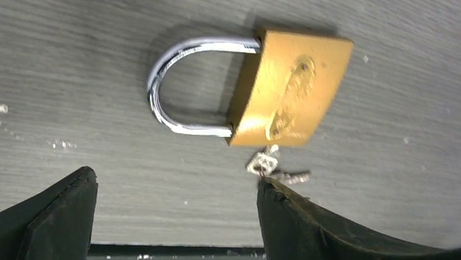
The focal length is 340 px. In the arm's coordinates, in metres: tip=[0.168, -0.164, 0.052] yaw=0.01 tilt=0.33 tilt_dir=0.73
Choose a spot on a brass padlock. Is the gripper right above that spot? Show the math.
Brass padlock: pixel (289, 79)
Spot straight below the gripper: (158, 126)
Gap right in the image ≈ 0.063 m
Gap up in the image ≈ 0.029 m
Image right, in the arm's axes = (cos(yaw), sin(yaw)) = (cos(0.01), sin(0.01)) = (1.000, 0.010)
Image up, in the arm's axes = (-sin(yaw), cos(yaw)) = (-0.010, 1.000)
Move = gap right × image right + gap up × image up = 0.063 × (1.000, 0.010) + 0.029 × (-0.010, 1.000) = (0.063, 0.030) m
Target = tip + move = (0.168, -0.164) + (0.063, 0.030) = (0.231, -0.134) m
Length of the move = √(0.063² + 0.030²) = 0.070 m
Lined up (within 0.02 m)? 0.070 ≥ 0.02, so no
